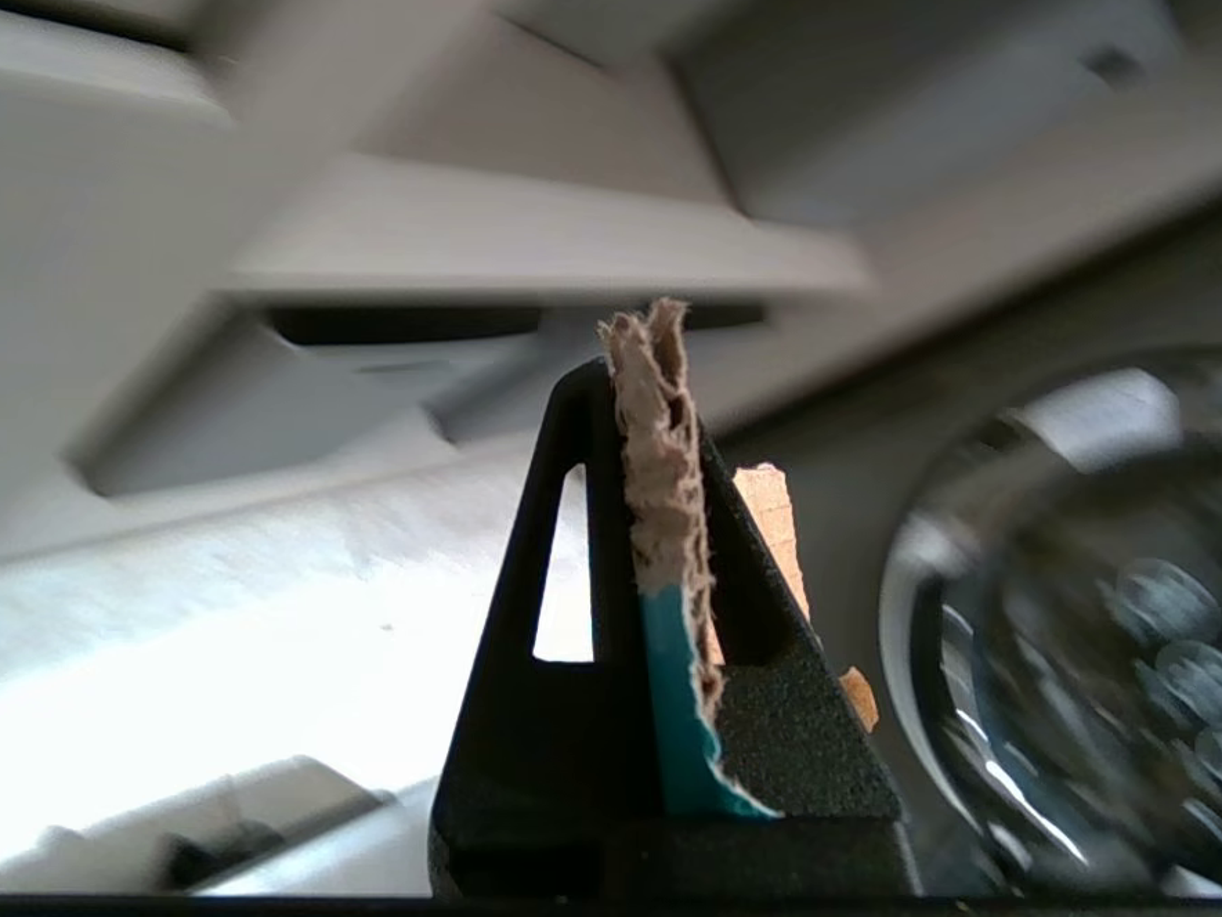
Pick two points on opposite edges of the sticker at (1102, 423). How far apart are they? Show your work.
True size: about 7.4 cm
Edges: (1089, 378), (1114, 460)
Size in the image = sqrt((1114 - 1089)^2 + (460 - 378)^2) = 86 px
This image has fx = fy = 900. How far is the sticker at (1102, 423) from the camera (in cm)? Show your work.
Distance from the camera = focal length * true size / size in the image = 900 * 7.4 / 86 = 77.4 cm
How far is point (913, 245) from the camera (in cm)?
85.0
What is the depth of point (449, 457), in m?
1.002
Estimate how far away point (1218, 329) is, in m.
0.713
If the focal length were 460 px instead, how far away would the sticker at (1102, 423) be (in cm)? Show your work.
Distance from the camera = focal length * true size / size in the image = 460 * 7.4 / 86 = 39.6 cm
